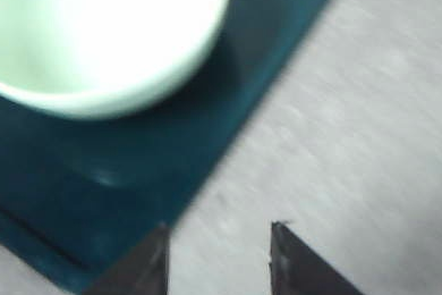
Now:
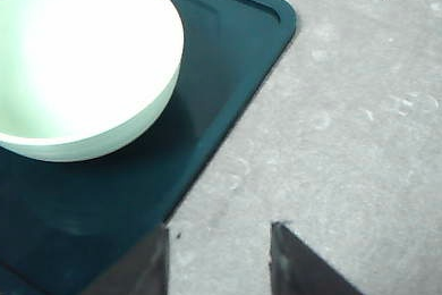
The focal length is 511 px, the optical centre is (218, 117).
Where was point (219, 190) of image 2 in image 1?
[266, 144]
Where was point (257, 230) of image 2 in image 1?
[310, 193]
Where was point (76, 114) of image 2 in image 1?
[103, 54]
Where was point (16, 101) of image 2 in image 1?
[33, 41]
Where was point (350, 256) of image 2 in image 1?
[423, 229]
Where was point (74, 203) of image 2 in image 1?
[103, 159]
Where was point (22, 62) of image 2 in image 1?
out of view
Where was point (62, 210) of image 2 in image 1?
[91, 167]
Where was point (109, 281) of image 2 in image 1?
on the gripper
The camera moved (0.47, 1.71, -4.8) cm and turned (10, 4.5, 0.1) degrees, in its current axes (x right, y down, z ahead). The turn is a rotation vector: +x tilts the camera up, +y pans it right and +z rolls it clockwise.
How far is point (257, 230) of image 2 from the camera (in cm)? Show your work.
In image 1: (310, 193)
Lens distortion: small
With the camera's turn undone = (310, 193) rotated by (-10, -4.5, -0.1) degrees = (272, 286)
Parallax in y = 286 − 230 = 56 px
Pixels from centre = 286 − 117 = 169 px
Depth = (focal length × move down − pixels from centre × move ahead) / parallax = (511 × 1.71 − 169 × (-4.8)) / 56 = (873.81 − (-811.2)) / 56 = 1685.01 / 56 = 30.1 cm
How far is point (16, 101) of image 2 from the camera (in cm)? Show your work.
In image 1: (33, 41)
Lens distortion: small
With the camera's turn undone = (33, 41) rotated by (-10, -4.5, -0.1) degrees = (-12, 130)
Parallax in y = 130 − 101 = 29 px
Pixels from centre = 130 − 117 = 13 px
Depth = (focal length × move down − pixels from centre × move ahead) / parallax = (511 × 1.71 − 13 × (-4.8)) / 29 = (873.81 − (-62.4)) / 29 = 936.21 / 29 = 32.3 cm
